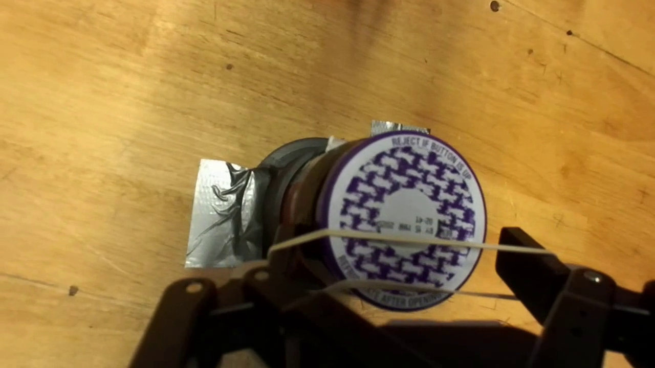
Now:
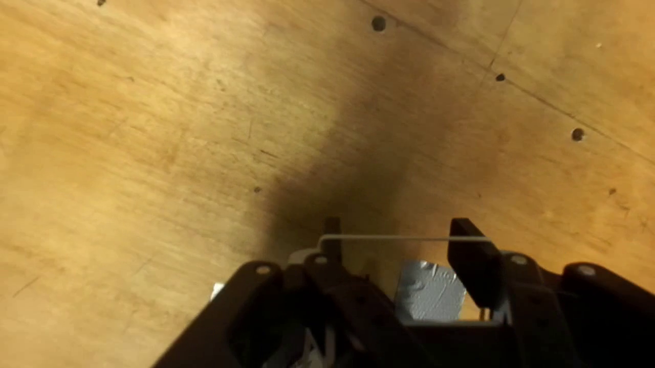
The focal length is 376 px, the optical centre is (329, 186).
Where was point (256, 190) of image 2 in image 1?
[228, 67]
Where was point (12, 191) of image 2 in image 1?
out of view
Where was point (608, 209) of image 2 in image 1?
[530, 67]
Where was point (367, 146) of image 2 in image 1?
[323, 23]
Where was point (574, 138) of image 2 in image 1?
[492, 9]
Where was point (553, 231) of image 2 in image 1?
[492, 88]
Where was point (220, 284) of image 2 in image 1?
[206, 159]
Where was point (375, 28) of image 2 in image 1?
out of view
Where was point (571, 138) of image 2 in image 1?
[490, 9]
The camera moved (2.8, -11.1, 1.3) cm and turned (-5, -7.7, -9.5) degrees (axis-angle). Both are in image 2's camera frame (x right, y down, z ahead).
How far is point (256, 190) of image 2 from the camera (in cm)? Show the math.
Match in image 1: (228, 67)
Lens distortion: small
With the camera's turn undone = (228, 67) rotated by (5, 7.7, 9.5) degrees = (302, 22)
Parallax in y = 22 − 190 = -168 px
Pixels from centre = 22 − 186 = -164 px
Depth = (focal length × move down − pixels from centre × move ahead) / parallax = (376 × (-11.1) − (-164) × 1.3) / (-168) = (-4173.6 − (-213.2)) / (-168) = -3960.4 / (-168) = 23.6 cm
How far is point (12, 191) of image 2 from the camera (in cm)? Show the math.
Match in image 1: out of view, so can't triangulate
Depth ≈ 21.7 cm
